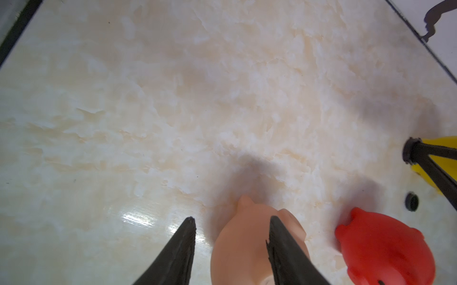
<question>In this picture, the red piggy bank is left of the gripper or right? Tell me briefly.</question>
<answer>My answer: right.</answer>
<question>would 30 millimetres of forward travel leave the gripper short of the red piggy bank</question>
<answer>yes</answer>
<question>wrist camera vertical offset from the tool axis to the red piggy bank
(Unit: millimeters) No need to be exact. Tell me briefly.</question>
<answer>156 millimetres down in the tool frame.</answer>
